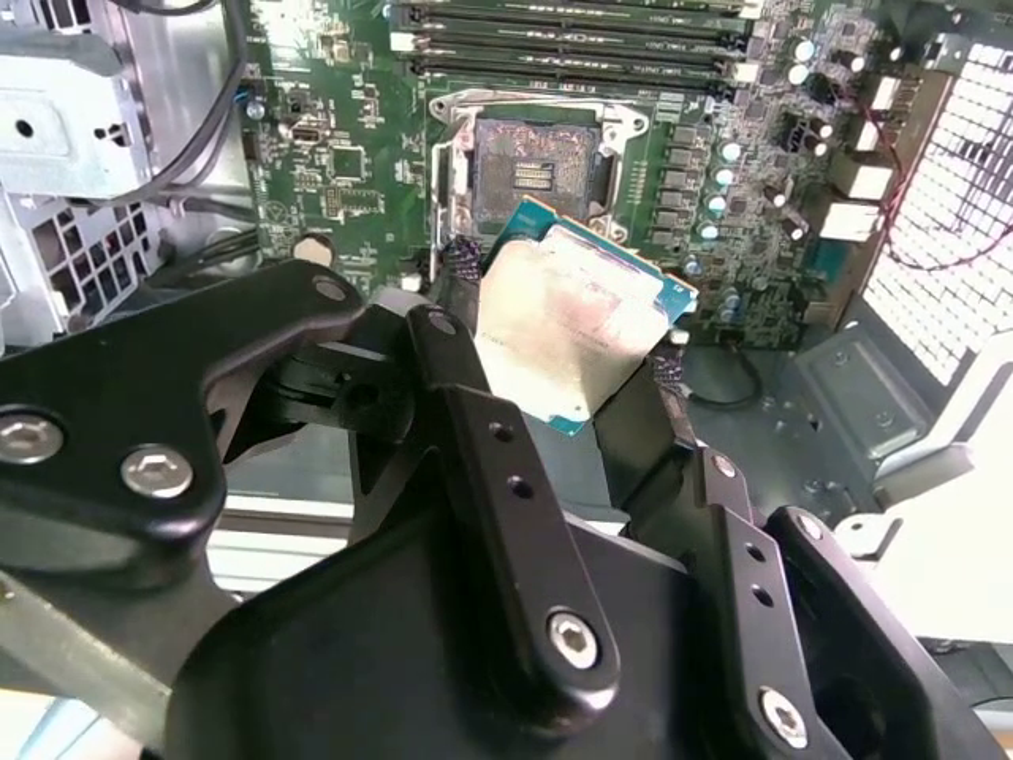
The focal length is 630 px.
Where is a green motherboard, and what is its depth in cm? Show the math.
Position in the image: (670, 125)
Opposite edges: (252, 174), (825, 174)
Size in pixels = 825 − 252 = 573 px
Physical size ≈ 28.4 cm
Distance = focal length × physical size / size in pixels = 630 × 28.4 / 573 = 31.2 cm
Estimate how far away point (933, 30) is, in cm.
25.8
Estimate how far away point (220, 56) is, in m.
0.30
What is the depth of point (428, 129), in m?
0.30
